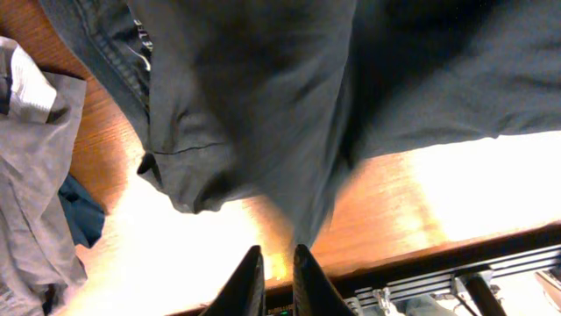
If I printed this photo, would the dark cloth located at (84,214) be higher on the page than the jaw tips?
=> Yes.
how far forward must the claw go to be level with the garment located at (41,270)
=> Around 8.6 cm forward.
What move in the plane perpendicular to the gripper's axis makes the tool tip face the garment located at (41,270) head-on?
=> Move the gripper 18.5 cm to the left and 10.1 cm down.
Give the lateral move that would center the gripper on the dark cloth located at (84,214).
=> That's 18.0 cm to the left.
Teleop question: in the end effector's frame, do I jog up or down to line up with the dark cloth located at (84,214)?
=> For pointing at the dark cloth located at (84,214), the required vertical shift in the gripper's frame is down.
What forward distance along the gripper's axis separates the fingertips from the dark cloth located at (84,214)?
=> It's 13.8 cm.
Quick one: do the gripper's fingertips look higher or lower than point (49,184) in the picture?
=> In the picture, the gripper's fingertips appear lower than point (49,184).
